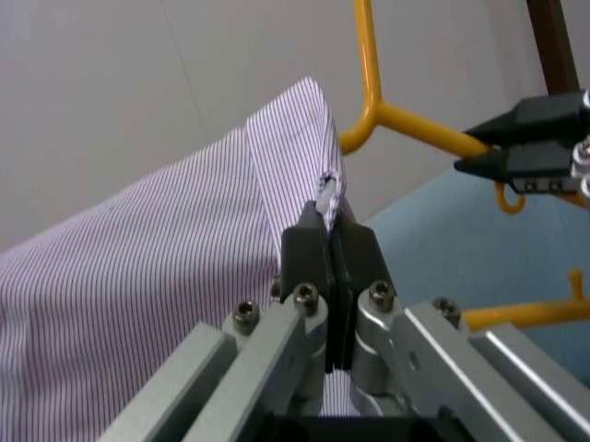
Distance between pixel (522, 255) and the striped shirt @ (166, 277) please -> 66.1 centimetres
Is pixel (307, 220) farther from the camera than the striped shirt @ (166, 277), or is it the other way around? -> the striped shirt @ (166, 277)
How far into the scene is pixel (522, 255), counting from the camera? -> 57.6 centimetres
Based on this photo, what's the distance between pixel (395, 159) and pixel (328, 50)? -> 23.1 centimetres
Is pixel (141, 55) at less than 30 centimetres from the camera? -> no
